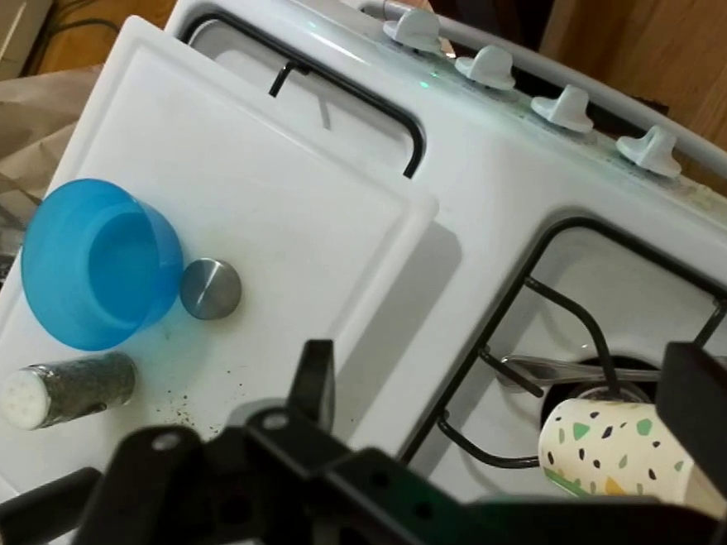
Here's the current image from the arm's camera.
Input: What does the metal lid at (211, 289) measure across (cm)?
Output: Somewhere near 4.5 cm.
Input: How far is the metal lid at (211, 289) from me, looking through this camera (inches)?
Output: Maybe 17.2 in.
